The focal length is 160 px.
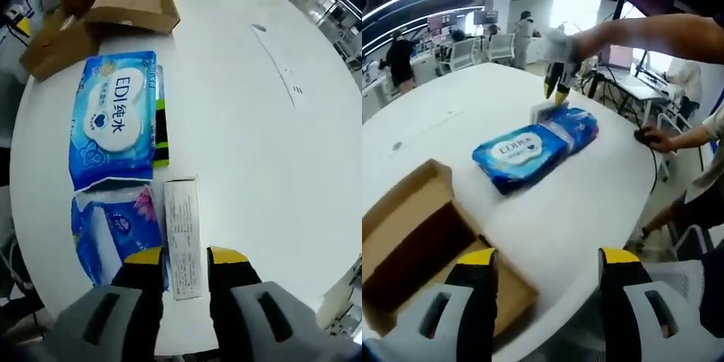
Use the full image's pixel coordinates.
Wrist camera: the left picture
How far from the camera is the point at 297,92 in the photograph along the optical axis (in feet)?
0.691

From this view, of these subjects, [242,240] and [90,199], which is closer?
[90,199]

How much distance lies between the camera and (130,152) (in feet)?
0.518

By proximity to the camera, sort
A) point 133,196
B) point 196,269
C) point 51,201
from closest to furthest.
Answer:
point 196,269, point 133,196, point 51,201

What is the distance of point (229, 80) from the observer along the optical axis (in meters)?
0.203

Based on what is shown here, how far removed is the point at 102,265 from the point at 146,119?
15.8cm

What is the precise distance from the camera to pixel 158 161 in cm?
19.0

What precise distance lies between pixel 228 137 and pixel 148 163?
0.367 ft

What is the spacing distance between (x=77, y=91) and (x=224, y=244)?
0.293 meters

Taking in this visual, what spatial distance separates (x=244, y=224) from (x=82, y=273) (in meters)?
0.249

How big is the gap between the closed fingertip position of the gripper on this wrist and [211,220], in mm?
67

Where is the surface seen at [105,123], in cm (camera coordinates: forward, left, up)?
(15.7, 8.6, 6.5)

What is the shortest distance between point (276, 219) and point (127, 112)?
24.1 centimetres

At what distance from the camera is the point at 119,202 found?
0.144 m

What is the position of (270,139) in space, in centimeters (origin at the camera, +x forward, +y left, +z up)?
(20.1, -13.1, 6.1)

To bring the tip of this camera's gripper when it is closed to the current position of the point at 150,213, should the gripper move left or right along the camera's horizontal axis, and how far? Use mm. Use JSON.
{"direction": "left", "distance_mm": 43}

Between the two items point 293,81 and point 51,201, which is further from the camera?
point 293,81

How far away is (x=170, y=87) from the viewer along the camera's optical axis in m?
0.198

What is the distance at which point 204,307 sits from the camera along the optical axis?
184 millimetres

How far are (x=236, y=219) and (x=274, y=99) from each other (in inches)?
8.01

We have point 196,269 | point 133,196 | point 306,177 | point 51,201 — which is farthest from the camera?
point 306,177

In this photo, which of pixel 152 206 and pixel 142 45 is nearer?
pixel 152 206

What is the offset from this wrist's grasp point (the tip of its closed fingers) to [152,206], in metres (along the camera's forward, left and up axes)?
(0.027, 0.042, 0.028)

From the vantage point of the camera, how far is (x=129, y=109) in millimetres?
158

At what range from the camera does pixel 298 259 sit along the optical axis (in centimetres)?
19.5

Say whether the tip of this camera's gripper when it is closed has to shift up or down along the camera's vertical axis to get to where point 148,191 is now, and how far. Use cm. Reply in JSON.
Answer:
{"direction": "up", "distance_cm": 4.2}

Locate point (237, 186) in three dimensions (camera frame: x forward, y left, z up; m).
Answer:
(0.195, -0.073, -0.007)
